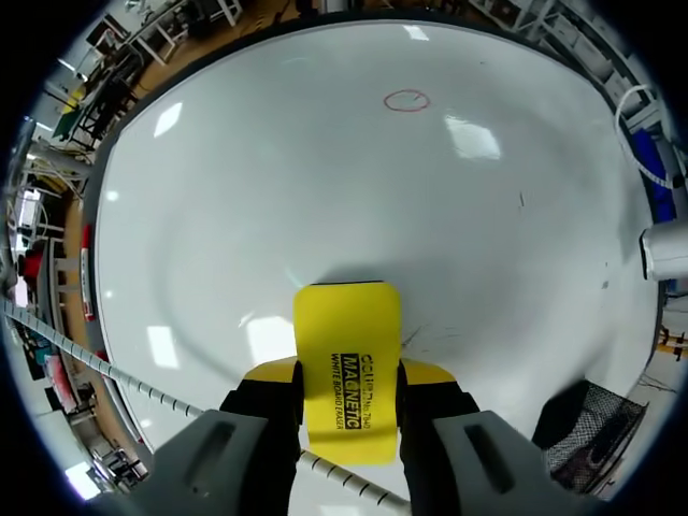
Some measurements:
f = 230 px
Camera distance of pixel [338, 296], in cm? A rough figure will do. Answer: roughly 10 centimeters
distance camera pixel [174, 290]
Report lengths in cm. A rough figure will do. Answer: roughly 13 centimeters
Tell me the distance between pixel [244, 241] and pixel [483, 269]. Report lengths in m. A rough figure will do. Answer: roughly 0.15 meters
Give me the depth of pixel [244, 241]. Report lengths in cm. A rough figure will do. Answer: roughly 13 centimeters
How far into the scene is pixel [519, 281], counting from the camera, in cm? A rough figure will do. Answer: roughly 12 centimeters
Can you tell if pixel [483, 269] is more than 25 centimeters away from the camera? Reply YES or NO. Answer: NO
